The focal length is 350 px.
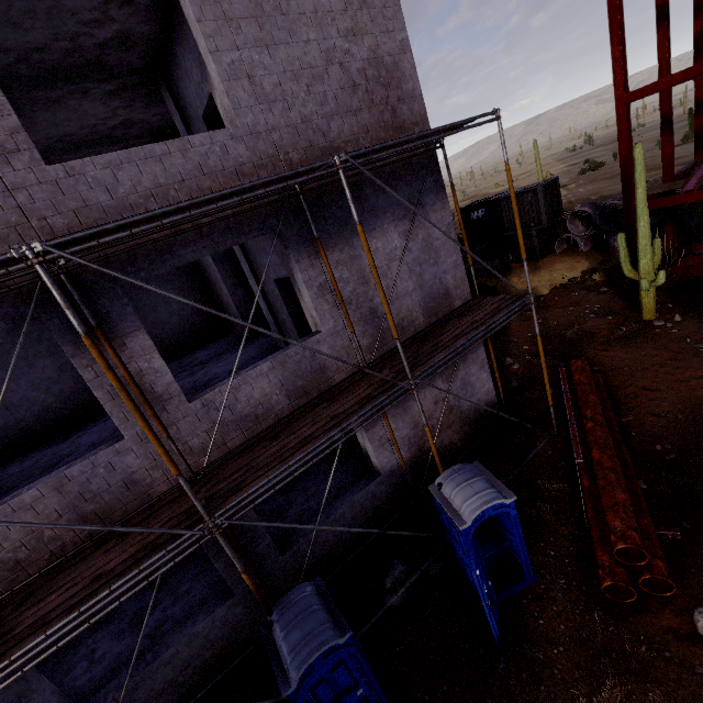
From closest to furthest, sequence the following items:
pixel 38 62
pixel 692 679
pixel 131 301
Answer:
pixel 692 679 → pixel 38 62 → pixel 131 301

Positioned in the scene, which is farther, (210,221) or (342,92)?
(342,92)

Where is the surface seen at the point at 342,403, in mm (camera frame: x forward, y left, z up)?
(6738, 179, -1000)

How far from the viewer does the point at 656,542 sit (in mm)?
6219

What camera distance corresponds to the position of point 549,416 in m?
10.8

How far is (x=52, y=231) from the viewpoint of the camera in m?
5.01

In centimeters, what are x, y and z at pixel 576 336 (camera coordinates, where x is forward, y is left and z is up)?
(1398, -893, 59)

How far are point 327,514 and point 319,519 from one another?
51 centimetres

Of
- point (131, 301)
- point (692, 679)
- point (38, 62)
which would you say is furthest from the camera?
point (131, 301)

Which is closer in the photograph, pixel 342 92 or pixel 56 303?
pixel 56 303

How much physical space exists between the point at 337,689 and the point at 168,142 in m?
8.74

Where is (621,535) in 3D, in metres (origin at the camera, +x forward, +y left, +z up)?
(6.09, -4.68, -3.19)

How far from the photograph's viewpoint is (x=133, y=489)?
5945mm

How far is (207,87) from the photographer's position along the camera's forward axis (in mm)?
7270

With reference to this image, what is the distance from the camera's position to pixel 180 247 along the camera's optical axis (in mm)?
5887

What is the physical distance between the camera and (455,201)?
8695 millimetres

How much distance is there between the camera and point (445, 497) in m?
6.63

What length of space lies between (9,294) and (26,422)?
907 cm

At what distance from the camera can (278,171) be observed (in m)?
6.58

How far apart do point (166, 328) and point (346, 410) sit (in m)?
13.5

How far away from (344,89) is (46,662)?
48.5 feet

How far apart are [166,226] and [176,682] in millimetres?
8392

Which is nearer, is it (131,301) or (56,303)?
(56,303)
